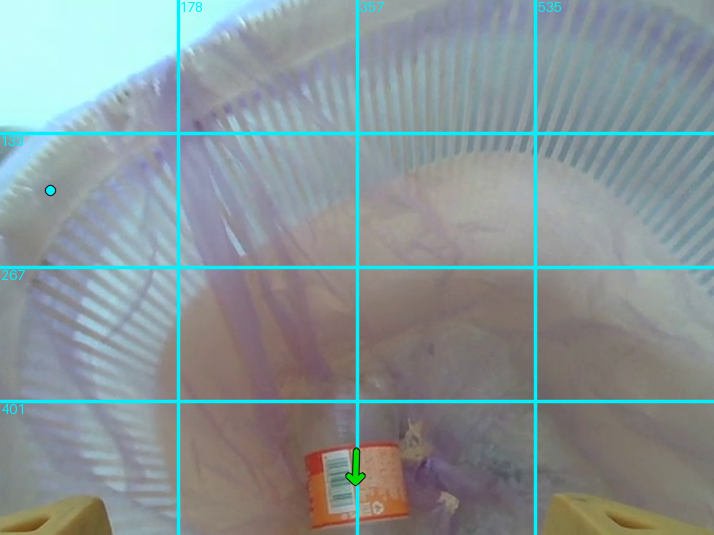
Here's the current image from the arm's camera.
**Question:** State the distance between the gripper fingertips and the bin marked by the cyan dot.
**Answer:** Around 12.9 centimetres, I'd say.

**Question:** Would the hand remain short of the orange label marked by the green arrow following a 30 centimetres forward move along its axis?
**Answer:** No.

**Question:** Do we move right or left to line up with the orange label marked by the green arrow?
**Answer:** Easy: right.

